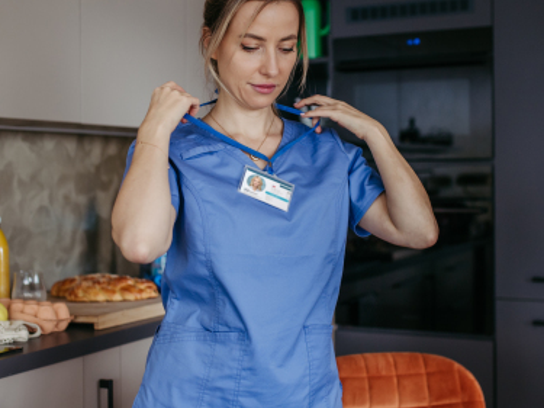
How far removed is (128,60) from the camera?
2.29 m

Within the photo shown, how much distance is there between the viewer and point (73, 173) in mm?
2542

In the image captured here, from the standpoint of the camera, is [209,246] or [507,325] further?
[507,325]

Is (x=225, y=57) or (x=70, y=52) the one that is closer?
(x=225, y=57)

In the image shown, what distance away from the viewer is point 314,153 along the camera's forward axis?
4.31ft

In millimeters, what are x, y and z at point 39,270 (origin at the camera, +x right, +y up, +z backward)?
(-726, -208, -2287)

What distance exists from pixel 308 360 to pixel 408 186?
360 millimetres

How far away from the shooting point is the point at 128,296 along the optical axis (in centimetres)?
218

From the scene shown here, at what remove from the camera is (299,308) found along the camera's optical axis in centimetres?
116

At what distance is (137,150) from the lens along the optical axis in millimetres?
1139

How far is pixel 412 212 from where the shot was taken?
4.25 feet

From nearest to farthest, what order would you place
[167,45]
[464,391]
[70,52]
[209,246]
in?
[209,246] < [464,391] < [70,52] < [167,45]

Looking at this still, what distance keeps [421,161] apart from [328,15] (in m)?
0.74

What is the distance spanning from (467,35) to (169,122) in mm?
1704

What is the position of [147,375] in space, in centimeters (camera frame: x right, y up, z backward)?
(-20, -28, -119)

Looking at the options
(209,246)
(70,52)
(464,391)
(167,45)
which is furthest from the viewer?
(167,45)

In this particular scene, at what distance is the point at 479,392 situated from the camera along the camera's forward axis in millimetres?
1480

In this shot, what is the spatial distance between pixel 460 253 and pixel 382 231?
4.32ft

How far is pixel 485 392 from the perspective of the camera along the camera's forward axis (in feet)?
8.33

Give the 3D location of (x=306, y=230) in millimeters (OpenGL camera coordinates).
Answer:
(58, -43, -1196)

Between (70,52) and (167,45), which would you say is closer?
(70,52)

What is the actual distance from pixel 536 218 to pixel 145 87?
4.57ft

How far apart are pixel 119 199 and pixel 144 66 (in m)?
1.33
